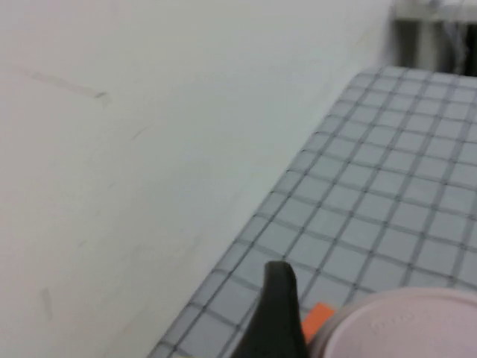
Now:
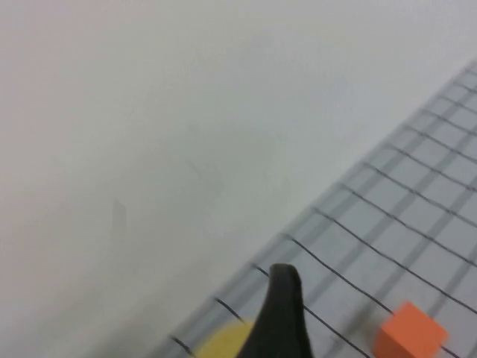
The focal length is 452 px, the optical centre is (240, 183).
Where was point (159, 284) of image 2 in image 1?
[103, 347]
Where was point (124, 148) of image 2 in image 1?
[31, 246]
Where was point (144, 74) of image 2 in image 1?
[33, 183]
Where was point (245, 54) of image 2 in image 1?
[123, 139]
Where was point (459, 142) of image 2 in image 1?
[353, 147]
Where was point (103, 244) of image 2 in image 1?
[37, 329]
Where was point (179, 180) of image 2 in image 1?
[94, 254]
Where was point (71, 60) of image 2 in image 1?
out of view
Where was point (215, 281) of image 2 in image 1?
[160, 328]
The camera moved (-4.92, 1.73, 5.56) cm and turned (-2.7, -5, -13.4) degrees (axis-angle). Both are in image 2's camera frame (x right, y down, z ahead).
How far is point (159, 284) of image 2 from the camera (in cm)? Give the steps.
In image 1: (103, 347)
Lens distortion: small
Without the rotation = (103, 347) rotated by (2.7, 5, 13.4) degrees = (116, 290)
Disparity in x = 116 - 159 = -43 px
Pixels from centre = 116 - 240 = -124 px
Depth = (focal length * move right - pixels from centre * move ahead) / disparity = (452 * (-4.92) - (-124) * 5.56) / (-43) = (-2223.84 - (-689.44)) / (-43) = -1534.4 / (-43) = 35.7 cm
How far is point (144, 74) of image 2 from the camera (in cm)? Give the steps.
In image 1: (33, 183)
Lens distortion: small
Without the rotation = (33, 183) rotated by (2.7, 5, 13.4) degrees = (86, 120)
Disparity in x = 86 - 144 = -58 px
Pixels from centre = 86 - 240 = -154 px
Depth = (focal length * move right - pixels from centre * move ahead) / disparity = (452 * (-4.92) - (-154) * 5.56) / (-58) = (-2223.84 - (-856.24)) / (-58) = -1367.6 / (-58) = 23.6 cm
